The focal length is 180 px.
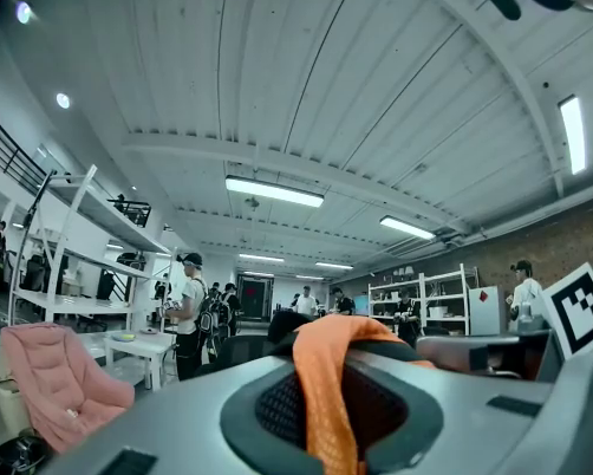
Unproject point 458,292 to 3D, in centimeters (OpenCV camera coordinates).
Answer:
(334.6, 107.2, 270.5)

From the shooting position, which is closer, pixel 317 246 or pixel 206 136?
pixel 206 136

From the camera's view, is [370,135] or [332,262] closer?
[370,135]

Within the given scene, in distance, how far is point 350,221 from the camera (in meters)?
3.451

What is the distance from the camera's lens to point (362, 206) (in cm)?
291.9

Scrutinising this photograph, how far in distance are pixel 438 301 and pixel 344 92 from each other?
421.4cm

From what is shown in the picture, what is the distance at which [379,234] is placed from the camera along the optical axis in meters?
3.822

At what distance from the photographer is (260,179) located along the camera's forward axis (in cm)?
256.0

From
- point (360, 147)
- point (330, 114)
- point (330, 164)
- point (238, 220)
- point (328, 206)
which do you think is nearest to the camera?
point (330, 114)

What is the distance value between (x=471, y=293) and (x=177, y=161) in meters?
5.048

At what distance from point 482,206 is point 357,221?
2.383 m

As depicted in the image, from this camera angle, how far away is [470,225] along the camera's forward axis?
277.0cm

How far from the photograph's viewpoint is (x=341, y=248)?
176.01 inches

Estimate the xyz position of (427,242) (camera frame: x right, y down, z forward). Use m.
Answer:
(2.874, 0.058, 3.354)

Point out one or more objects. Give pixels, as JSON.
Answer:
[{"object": "orange strap", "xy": [326, 414]}]

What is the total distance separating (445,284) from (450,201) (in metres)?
1.967

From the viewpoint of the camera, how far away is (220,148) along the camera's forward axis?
74.33 inches

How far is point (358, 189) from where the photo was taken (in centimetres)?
220.2
